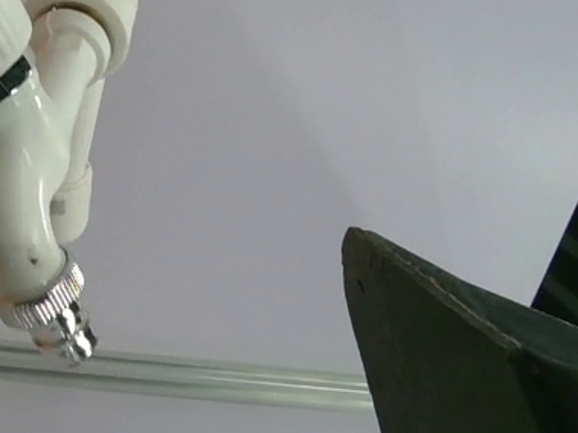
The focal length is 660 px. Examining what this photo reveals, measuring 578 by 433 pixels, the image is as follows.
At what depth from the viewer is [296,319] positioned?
0.746 meters

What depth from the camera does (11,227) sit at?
148mm

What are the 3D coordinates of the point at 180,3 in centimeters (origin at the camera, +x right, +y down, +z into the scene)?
(-9.4, -18.5, 55.1)

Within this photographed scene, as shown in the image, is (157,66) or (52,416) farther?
(52,416)

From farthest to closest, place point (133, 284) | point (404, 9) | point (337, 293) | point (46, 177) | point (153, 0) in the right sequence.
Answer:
point (337, 293)
point (133, 284)
point (404, 9)
point (153, 0)
point (46, 177)

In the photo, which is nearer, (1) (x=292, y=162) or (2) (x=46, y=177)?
(2) (x=46, y=177)

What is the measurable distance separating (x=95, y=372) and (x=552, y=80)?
547 mm

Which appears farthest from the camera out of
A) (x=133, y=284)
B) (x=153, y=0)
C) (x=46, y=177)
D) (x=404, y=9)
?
(x=133, y=284)

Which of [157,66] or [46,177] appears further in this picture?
[157,66]

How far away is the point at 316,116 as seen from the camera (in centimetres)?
63.6

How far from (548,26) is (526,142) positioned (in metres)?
0.117

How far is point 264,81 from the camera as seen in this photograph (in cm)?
60.5

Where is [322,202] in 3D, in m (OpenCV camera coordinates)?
(0.031, -0.016, 0.682)

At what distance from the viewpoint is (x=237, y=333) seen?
28.96 inches

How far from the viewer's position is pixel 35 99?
0.497ft

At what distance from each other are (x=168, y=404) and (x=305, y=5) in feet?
1.442

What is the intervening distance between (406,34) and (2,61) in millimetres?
530

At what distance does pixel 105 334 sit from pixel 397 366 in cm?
61.4

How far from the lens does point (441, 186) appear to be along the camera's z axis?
0.710m

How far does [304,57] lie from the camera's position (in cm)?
60.4

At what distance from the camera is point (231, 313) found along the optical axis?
72.0 centimetres

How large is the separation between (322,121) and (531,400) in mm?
566

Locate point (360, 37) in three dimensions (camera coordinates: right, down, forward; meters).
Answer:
(0.063, -0.164, 0.609)
